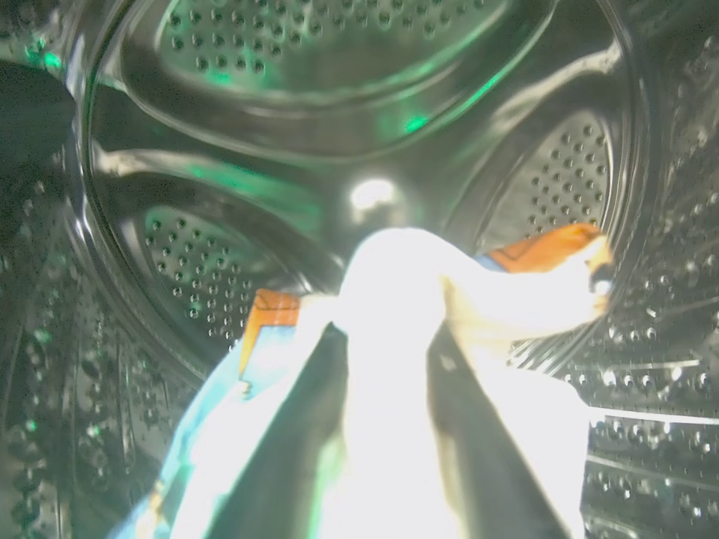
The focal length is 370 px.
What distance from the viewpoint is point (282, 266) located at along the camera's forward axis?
0.363m

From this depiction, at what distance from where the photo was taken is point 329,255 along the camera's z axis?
0.354 m

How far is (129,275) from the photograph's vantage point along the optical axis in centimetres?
34.6

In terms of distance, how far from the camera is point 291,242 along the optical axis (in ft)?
1.166
